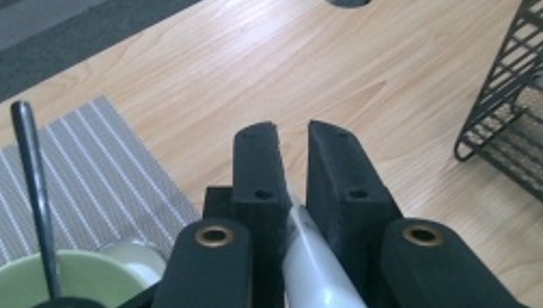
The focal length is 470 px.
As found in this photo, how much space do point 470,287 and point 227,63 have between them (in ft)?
1.142

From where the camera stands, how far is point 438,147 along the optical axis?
33.4 centimetres

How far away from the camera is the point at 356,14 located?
1.388 ft

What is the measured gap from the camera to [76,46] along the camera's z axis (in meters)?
1.306

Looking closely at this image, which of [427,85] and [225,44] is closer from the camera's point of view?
[427,85]

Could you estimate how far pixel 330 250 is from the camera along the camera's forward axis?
0.084 metres

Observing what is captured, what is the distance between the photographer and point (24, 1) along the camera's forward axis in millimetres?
1448

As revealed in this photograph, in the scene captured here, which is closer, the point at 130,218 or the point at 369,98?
the point at 130,218

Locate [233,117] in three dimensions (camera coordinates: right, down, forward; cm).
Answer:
(-2.9, -2.8, 35.6)

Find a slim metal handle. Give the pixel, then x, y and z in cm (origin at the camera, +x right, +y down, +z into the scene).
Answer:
(33,190), at (-11.1, 1.7, 21.1)

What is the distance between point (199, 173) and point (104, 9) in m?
1.266

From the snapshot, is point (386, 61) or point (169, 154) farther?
point (386, 61)

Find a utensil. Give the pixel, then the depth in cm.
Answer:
(315, 291), 7.2 cm

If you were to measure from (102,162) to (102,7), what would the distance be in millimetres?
1242

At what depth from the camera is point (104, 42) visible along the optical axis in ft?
4.318

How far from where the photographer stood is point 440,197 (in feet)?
1.019

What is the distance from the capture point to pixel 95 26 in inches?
53.39

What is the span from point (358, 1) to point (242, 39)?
11.8cm

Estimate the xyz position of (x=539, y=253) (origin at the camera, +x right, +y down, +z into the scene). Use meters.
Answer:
(0.158, 0.058, 0.287)
